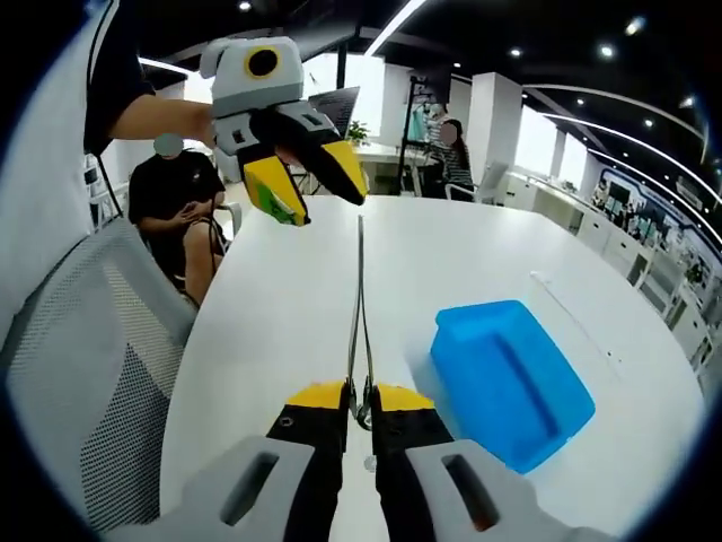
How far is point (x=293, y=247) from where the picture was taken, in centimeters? 40.3 cm from the camera.
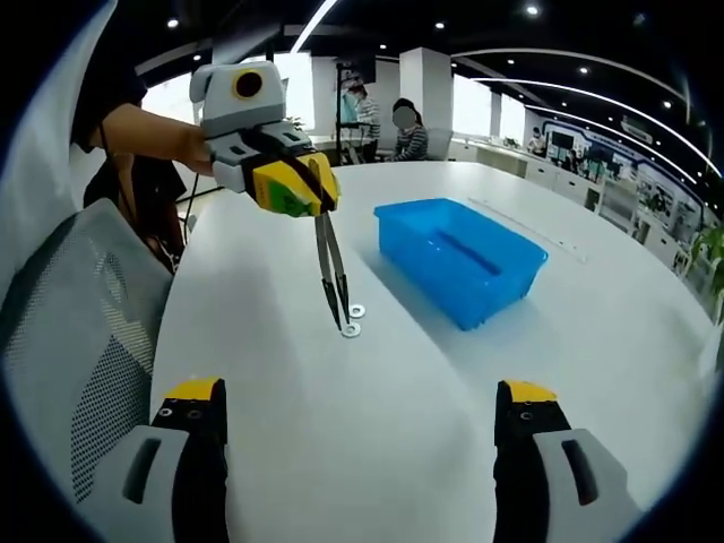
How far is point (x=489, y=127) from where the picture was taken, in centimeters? 432.1 cm from the camera.
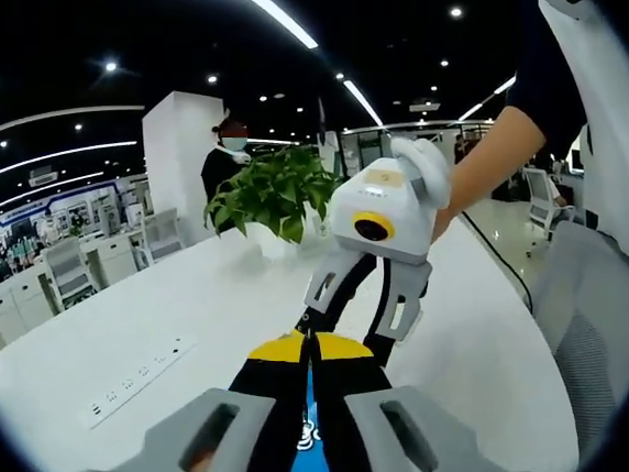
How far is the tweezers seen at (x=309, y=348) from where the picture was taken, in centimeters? 11.0 cm from the camera.
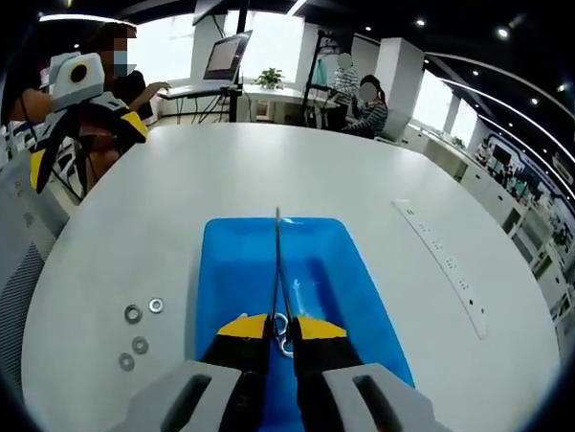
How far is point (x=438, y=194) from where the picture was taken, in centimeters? 44.6 cm from the camera.
